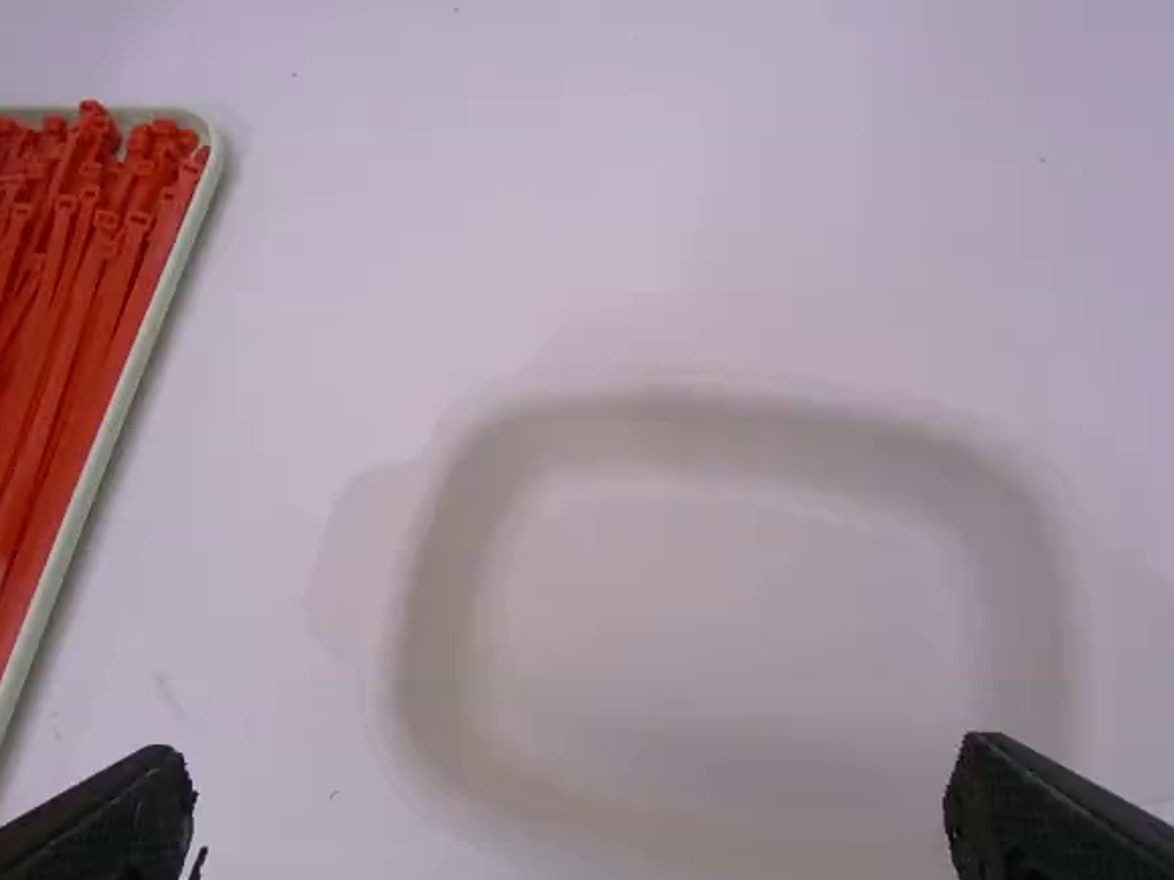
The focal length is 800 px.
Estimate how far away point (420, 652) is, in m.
0.239
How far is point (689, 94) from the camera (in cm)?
34.1
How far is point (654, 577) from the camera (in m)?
0.262
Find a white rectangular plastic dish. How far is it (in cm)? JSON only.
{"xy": [711, 618], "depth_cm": 25.5}
